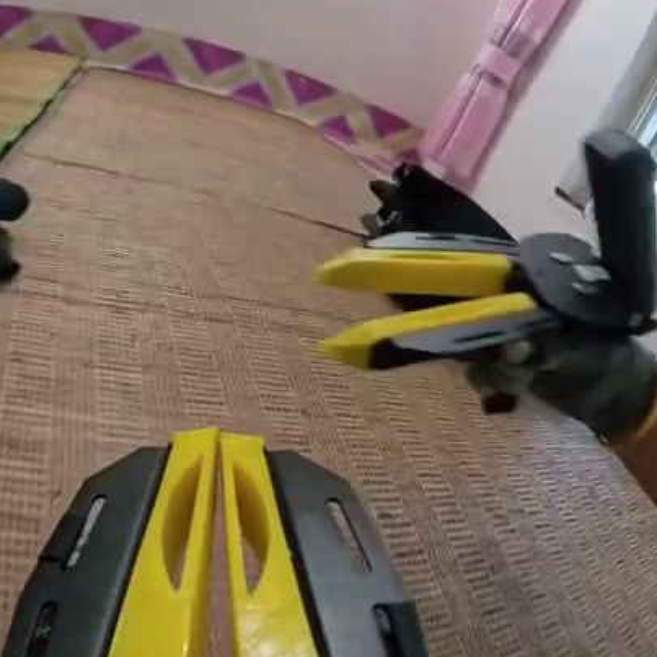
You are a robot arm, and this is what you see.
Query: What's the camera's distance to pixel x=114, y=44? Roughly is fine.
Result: 1.76 meters
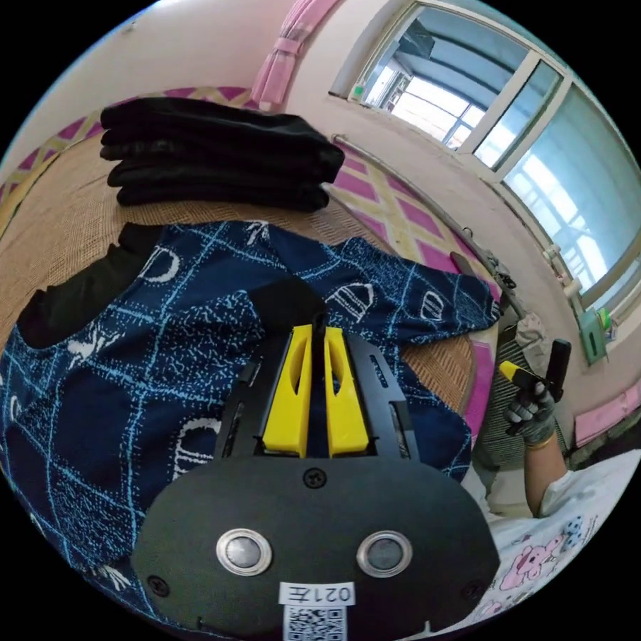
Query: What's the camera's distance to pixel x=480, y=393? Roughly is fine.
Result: 0.29 meters
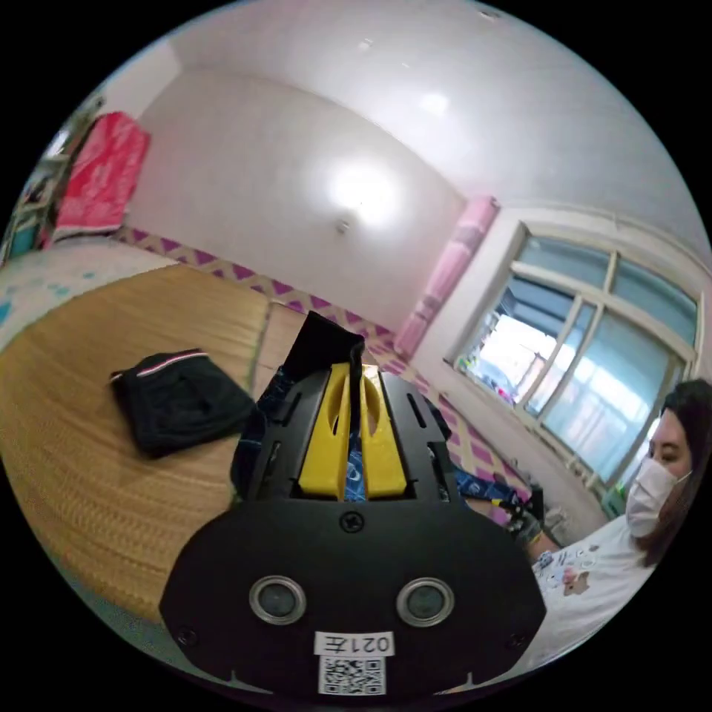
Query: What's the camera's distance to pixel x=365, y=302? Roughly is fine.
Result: 2.62 meters
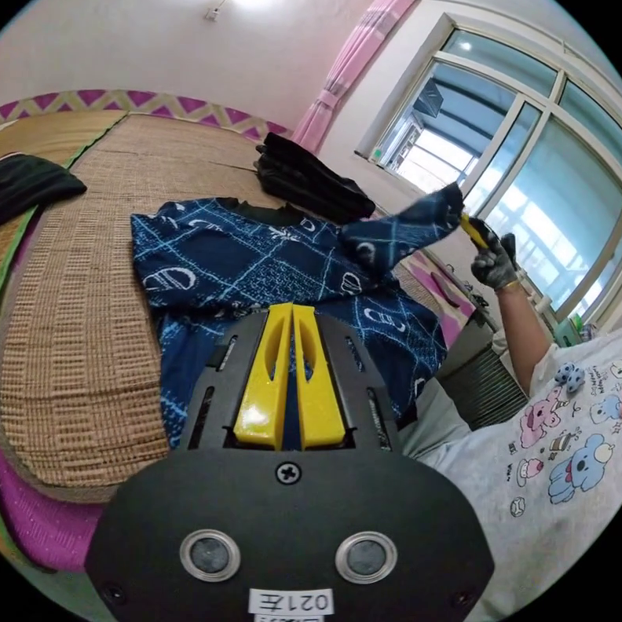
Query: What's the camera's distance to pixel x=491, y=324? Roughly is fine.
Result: 1.20 meters
